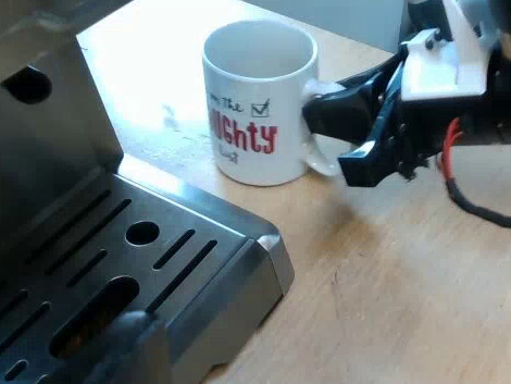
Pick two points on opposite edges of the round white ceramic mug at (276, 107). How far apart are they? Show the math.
Actual size ≈ 11.7 cm
Opposite edges: (266, 20), (285, 182)
Size in the image = √((285 − 266)² + (182 − 20)²) = 163 px
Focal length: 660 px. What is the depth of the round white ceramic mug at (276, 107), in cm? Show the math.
Distance from the camera = focal length × actual size ÷ size in the image = 660 × 11.7 ÷ 163 = 47.4 cm
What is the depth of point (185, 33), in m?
0.632
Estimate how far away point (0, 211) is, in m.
0.353
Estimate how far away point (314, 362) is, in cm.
39.1
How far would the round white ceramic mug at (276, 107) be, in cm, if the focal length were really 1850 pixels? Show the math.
Distance from the camera = focal length × actual size ÷ size in the image = 1850 × 11.7 ÷ 163 = 132.8 cm
